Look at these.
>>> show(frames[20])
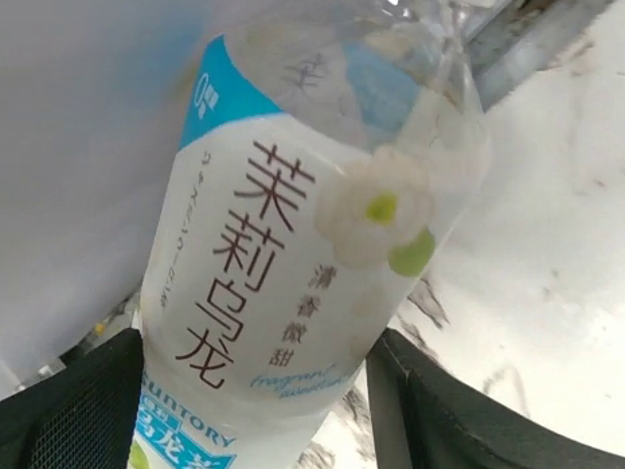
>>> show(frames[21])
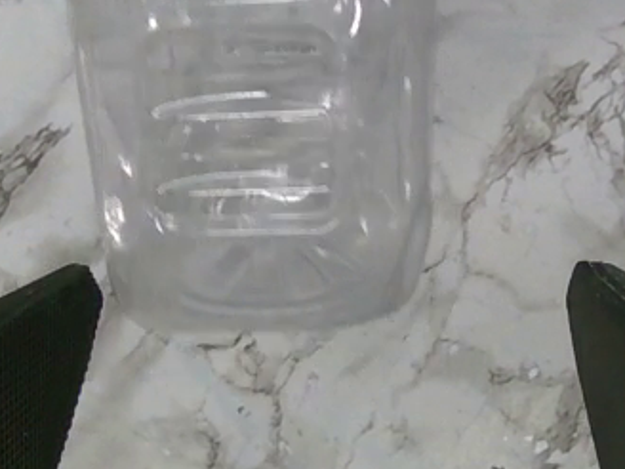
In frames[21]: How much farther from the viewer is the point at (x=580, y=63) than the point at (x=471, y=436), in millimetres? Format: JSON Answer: {"answer_mm": 68}
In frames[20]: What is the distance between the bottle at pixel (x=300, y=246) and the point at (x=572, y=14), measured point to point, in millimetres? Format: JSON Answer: {"answer_mm": 90}
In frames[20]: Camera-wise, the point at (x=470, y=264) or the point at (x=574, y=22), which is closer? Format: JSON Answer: {"answer": "point at (x=574, y=22)"}
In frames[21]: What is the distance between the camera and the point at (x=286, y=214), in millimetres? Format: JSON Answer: {"answer_mm": 132}
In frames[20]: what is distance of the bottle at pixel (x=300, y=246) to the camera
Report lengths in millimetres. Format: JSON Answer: {"answer_mm": 108}
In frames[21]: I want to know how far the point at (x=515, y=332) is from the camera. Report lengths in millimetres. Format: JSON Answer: {"answer_mm": 447}
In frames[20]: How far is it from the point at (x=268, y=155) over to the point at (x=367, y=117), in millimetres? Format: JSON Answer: {"answer_mm": 20}
